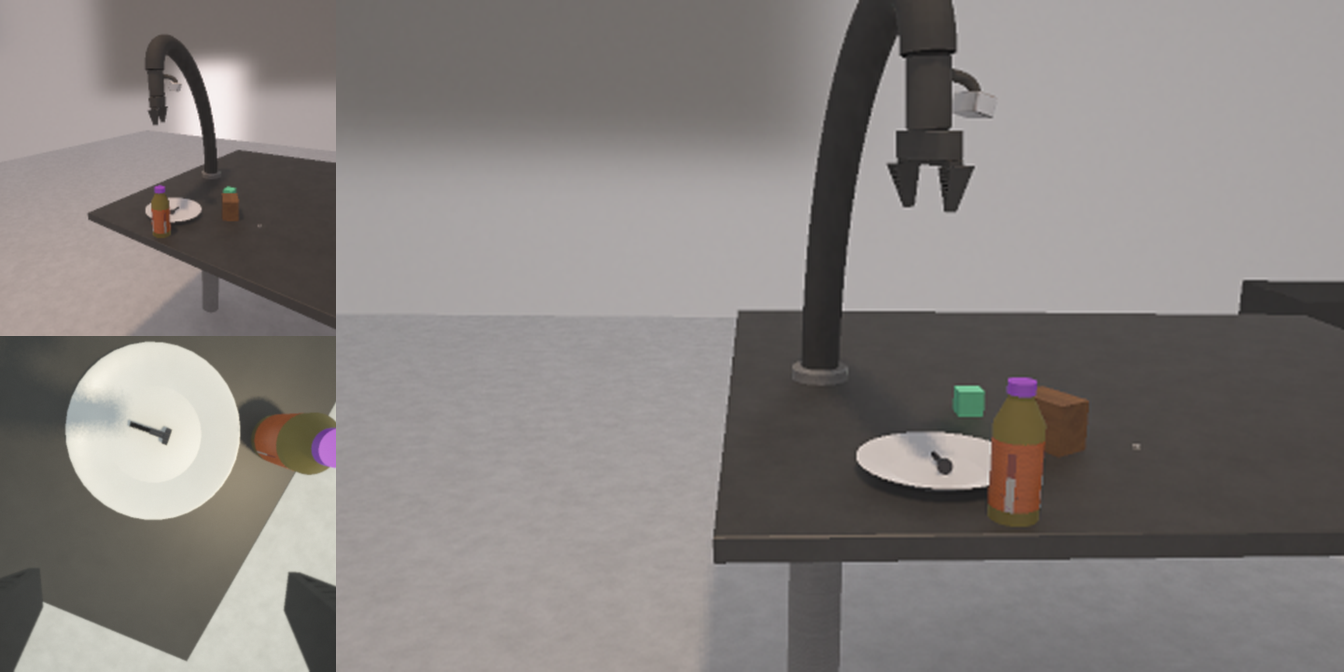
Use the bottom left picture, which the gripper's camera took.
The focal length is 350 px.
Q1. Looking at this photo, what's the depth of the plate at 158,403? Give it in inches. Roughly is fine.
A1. About 16 inches.

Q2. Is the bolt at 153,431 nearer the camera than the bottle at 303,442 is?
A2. Nope.

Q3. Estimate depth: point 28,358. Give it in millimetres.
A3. About 384 millimetres.

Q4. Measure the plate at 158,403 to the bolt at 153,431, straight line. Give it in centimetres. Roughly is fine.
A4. About 3 centimetres.

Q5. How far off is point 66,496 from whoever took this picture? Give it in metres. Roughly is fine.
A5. About 0.42 metres.

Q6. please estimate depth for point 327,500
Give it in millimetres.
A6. About 1219 millimetres.

